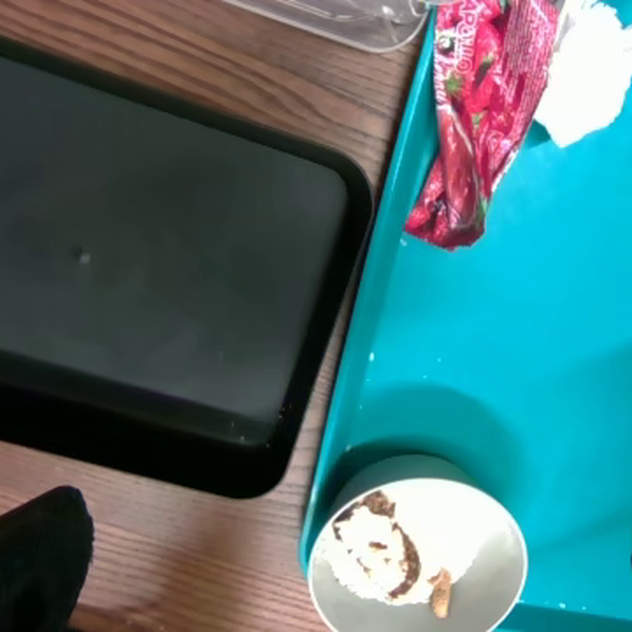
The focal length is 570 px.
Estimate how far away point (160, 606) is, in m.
0.370
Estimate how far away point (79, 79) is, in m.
0.272
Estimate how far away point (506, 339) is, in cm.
32.6
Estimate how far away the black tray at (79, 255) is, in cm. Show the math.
Physical size ~ 19.4 cm
Opposite edges: (6, 439), (97, 73)
Size in pixels = sqrt((97 - 6)**2 + (439 - 73)**2) = 377 px
Distance = focal length * physical size / size in pixels = 570 * 19.4 / 377 = 29.3 cm
